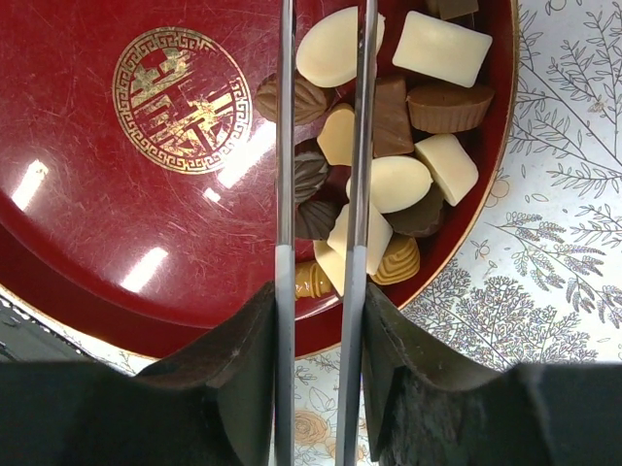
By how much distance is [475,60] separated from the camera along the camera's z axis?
17.1cm

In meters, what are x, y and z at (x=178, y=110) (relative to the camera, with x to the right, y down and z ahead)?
(-0.066, -0.061, 0.210)

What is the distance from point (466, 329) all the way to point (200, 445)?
9.21 inches

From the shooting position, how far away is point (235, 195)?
0.228 m

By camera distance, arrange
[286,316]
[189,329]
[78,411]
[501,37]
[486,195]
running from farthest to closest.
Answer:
[189,329]
[486,195]
[501,37]
[286,316]
[78,411]

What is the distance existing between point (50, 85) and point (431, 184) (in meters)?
0.194

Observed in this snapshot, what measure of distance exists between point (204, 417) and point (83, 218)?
22.9 cm

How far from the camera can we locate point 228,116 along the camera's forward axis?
0.687 feet

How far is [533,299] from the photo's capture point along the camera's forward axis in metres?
0.243

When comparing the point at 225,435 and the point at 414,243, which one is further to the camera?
the point at 414,243

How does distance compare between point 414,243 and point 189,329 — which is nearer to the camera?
point 414,243

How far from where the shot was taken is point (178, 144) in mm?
219

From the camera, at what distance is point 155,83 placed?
0.675ft

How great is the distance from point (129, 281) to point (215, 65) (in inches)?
5.63

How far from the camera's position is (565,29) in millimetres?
180

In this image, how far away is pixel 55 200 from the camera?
24.2 centimetres

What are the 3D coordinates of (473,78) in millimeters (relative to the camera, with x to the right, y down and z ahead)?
(68, -65, 175)

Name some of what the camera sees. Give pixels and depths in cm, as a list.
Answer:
- heaped chocolate (397,183): 19.8 cm
